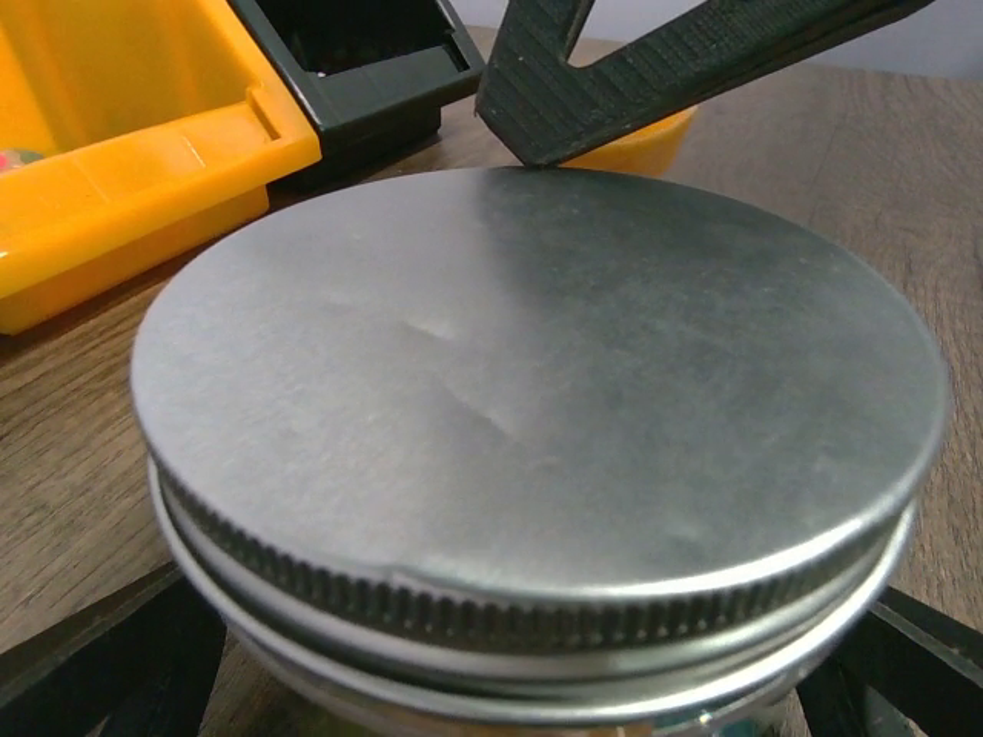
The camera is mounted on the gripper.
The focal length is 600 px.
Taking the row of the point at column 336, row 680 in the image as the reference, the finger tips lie above it.
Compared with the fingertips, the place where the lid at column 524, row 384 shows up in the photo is higher.
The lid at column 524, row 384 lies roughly 4.9 centimetres from the fingertips.
